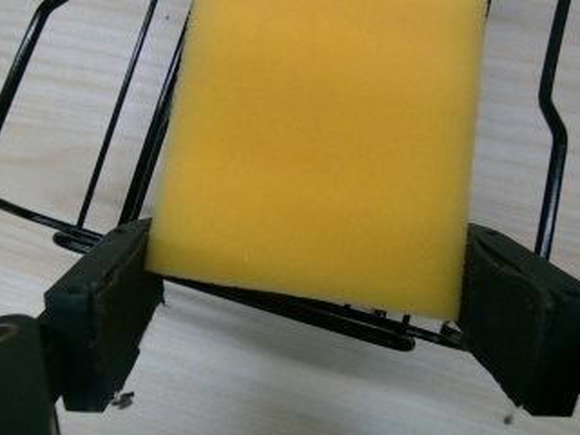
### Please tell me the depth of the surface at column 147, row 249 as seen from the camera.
approx. 8.2 cm

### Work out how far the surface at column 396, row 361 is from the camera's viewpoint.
approx. 14.9 cm

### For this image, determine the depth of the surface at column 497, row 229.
approx. 15.7 cm

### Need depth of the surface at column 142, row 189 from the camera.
approx. 15.9 cm

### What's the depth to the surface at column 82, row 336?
approx. 6.4 cm

